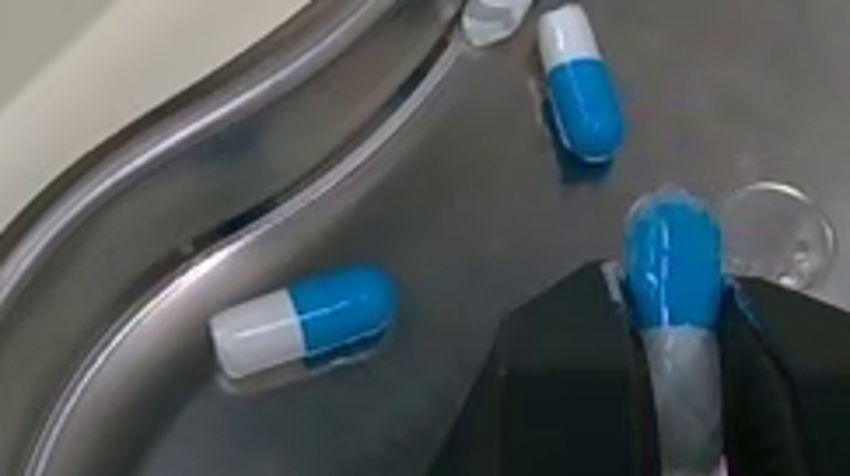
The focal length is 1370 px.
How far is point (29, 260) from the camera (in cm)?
12.5
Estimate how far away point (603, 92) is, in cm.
16.2
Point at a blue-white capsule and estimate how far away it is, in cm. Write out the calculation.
Position in the image: (330, 313)
Edges: (215, 352), (394, 292)
Size in pixels = √((394 - 215)² + (352 - 292)²) = 189 px
Physical size ≈ 2.0 cm
Distance from the camera = focal length × physical size / size in pixels = 1370 × 2.0 / 189 = 14.5 cm
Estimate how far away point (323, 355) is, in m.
0.148
